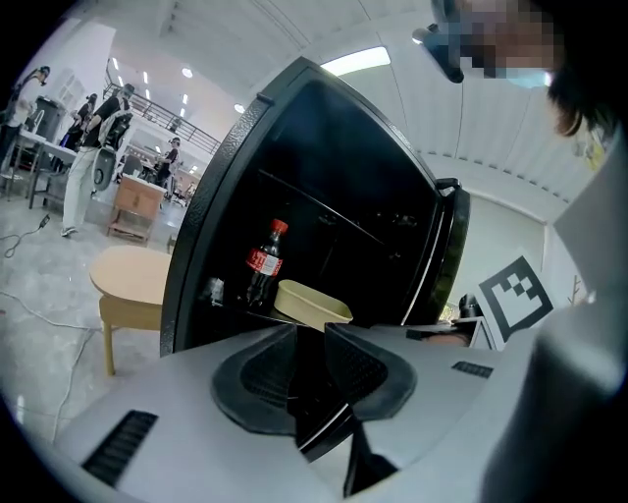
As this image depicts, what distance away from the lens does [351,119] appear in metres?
0.157

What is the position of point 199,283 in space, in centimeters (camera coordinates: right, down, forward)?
(-11.2, 3.2, 12.5)

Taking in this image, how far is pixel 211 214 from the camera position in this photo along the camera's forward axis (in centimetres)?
11.5

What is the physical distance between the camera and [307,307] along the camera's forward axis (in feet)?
0.796

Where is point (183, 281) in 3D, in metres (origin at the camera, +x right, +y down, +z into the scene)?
(-0.125, 0.030, 0.117)

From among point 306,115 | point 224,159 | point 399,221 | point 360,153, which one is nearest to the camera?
point 224,159

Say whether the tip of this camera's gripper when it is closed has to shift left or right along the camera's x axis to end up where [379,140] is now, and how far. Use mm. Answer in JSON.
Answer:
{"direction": "right", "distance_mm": 90}

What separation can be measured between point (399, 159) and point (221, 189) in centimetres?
25.1

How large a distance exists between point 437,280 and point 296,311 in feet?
0.846

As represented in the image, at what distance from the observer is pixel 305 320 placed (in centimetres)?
24.5

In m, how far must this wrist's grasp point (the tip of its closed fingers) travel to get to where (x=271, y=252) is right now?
0.149

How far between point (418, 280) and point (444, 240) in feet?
0.295

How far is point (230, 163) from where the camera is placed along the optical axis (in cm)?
11.2

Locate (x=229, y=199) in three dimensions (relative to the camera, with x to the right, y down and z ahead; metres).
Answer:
(-0.075, -0.046, 0.120)

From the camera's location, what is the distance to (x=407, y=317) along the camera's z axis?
0.238m

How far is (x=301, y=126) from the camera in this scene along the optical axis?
6.67 inches

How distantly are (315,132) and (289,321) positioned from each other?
0.969 feet

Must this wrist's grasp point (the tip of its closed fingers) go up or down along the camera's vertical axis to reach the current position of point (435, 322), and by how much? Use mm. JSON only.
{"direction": "down", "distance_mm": 74}

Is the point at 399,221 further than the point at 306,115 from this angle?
Yes

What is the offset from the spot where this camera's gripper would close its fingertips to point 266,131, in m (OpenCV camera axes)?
(-0.053, -0.170, 0.008)

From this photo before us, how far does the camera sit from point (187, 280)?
0.387 ft

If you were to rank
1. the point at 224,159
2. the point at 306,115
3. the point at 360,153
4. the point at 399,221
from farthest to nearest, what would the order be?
the point at 399,221 → the point at 360,153 → the point at 306,115 → the point at 224,159

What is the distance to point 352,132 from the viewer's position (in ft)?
0.567

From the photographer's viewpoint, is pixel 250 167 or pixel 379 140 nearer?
pixel 250 167

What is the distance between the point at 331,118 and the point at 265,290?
27.4cm

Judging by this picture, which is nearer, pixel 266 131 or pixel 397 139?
pixel 266 131

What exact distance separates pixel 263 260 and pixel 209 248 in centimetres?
10.6
